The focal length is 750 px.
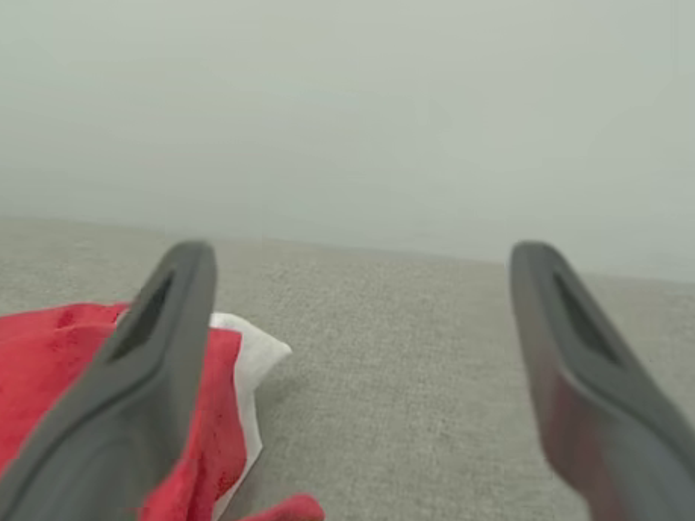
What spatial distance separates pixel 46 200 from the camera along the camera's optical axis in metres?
0.718

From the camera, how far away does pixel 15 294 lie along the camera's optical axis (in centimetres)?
41.7

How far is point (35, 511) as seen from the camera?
6.8 centimetres

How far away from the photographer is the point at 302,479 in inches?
11.30

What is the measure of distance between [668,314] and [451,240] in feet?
0.820

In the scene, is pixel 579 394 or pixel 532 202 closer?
pixel 579 394

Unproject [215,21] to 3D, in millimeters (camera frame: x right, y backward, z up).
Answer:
(-109, -595, 196)

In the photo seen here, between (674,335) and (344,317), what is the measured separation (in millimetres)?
171

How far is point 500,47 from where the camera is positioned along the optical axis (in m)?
0.551

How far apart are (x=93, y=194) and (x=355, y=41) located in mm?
300

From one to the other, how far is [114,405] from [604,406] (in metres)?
0.052

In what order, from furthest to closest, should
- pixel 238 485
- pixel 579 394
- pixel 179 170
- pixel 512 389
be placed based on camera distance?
1. pixel 179 170
2. pixel 512 389
3. pixel 238 485
4. pixel 579 394

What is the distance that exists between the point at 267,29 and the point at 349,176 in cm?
13.9

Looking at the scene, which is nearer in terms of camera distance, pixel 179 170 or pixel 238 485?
pixel 238 485

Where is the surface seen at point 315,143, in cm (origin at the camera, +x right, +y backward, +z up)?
(-2.8, -62.3, 10.1)

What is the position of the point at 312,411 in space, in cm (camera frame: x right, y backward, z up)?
(-1.5, -32.2, -6.5)

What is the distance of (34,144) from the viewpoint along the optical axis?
0.693 m

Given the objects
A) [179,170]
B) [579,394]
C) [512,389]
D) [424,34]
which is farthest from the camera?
[179,170]

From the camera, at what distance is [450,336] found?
375mm

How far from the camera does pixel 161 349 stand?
87 millimetres

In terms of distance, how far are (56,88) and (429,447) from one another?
0.519 meters

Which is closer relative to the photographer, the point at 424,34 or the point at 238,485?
the point at 238,485

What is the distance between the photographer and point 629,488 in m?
0.071
